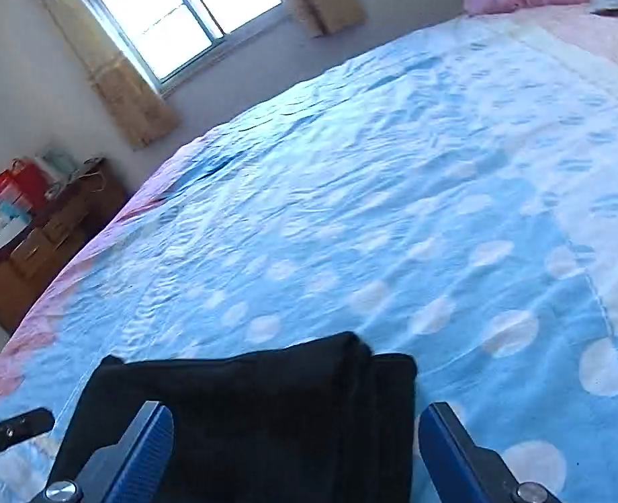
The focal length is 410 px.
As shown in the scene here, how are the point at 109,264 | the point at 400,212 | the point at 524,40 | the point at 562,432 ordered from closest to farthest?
the point at 562,432
the point at 400,212
the point at 524,40
the point at 109,264

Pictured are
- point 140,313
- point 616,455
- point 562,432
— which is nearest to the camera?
point 616,455

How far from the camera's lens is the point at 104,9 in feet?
6.79

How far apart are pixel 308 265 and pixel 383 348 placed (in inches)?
5.76

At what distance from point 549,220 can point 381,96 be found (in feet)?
1.76

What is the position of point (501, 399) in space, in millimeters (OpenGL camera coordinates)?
(90, -66, -168)

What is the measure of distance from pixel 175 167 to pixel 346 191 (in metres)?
0.99

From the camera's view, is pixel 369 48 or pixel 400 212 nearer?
pixel 400 212

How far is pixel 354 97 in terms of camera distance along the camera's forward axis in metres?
0.82

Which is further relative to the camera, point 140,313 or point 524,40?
point 524,40

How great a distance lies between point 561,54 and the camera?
1.599 feet

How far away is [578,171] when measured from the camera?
27.0cm

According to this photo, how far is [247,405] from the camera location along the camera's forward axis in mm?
205

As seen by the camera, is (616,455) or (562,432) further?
(562,432)

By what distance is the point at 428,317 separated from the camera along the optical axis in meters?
0.24

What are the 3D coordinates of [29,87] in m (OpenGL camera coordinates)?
(-1.917, 1.221, -2.251)

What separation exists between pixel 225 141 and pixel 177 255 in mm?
651

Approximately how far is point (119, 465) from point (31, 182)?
2819mm

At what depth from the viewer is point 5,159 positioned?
2.28 metres

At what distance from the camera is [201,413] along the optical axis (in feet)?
0.72

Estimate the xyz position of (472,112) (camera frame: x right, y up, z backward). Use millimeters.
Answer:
(201, 175, -464)

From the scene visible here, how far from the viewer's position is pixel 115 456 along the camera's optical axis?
3.20 inches

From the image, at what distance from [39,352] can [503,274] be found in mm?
708
